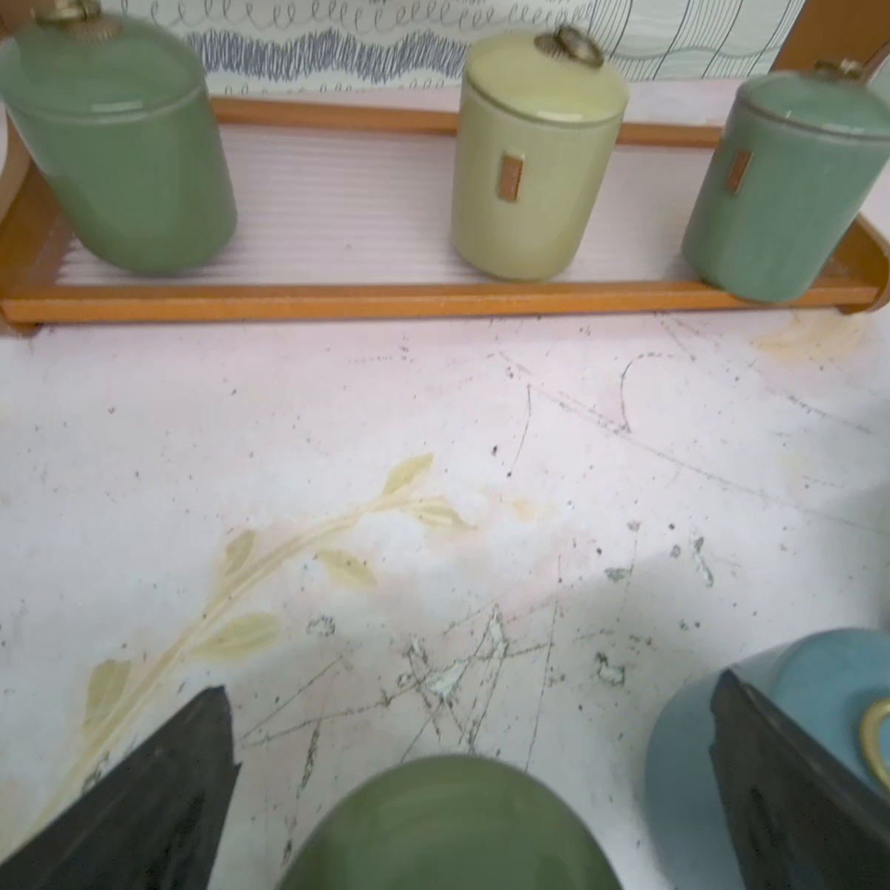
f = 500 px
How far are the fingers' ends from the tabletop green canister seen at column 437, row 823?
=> 2.3 centimeters
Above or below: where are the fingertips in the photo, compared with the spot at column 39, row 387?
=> below
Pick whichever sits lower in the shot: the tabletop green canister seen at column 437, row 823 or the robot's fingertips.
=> the tabletop green canister seen at column 437, row 823
